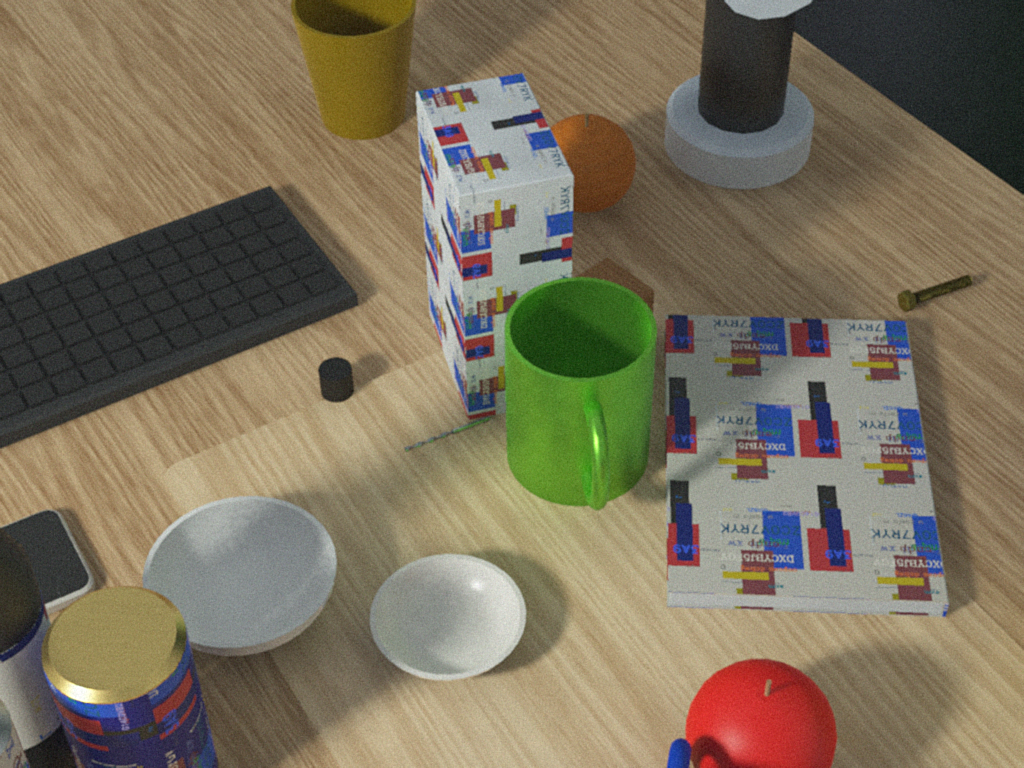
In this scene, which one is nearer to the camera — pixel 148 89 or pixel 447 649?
pixel 447 649

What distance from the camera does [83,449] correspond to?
1046mm

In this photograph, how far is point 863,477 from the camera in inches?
39.52

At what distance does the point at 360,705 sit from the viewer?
3.000 feet

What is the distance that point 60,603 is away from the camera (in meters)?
0.957

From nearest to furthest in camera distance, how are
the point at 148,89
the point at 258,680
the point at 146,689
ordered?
the point at 146,689 < the point at 258,680 < the point at 148,89

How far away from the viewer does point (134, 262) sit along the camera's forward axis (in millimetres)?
1139

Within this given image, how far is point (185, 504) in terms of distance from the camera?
39.91 inches

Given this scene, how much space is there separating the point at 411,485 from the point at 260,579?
108 mm

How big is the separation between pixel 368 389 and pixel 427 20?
405 millimetres

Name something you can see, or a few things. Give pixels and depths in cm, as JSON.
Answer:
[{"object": "cup", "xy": [357, 65], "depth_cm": 119.9}]

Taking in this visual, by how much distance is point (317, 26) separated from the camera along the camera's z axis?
1.247m

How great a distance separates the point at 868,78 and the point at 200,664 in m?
1.816

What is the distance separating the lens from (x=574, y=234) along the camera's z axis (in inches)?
46.46

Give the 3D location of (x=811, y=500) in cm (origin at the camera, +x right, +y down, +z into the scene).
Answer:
(17.0, 6.6, 99.2)

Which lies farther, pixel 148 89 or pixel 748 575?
pixel 148 89

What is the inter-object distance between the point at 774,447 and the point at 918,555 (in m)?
0.108

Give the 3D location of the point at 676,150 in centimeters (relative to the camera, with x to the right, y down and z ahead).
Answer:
(11.5, -16.3, 121.6)
